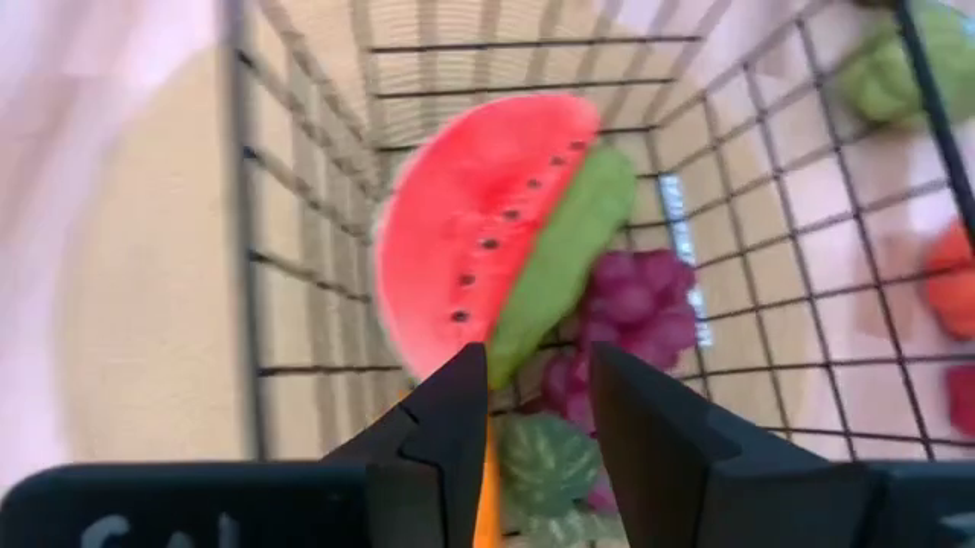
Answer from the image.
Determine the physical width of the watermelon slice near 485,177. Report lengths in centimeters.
The watermelon slice near 485,177: about 6.3 cm.
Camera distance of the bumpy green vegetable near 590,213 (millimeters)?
That's 224 mm.
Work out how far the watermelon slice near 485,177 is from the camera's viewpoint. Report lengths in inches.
Roughly 8.3 in from the viewpoint.
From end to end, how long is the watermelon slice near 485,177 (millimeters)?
It comes to about 125 mm.
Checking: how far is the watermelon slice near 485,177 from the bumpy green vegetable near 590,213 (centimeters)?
It comes to 5.1 cm.
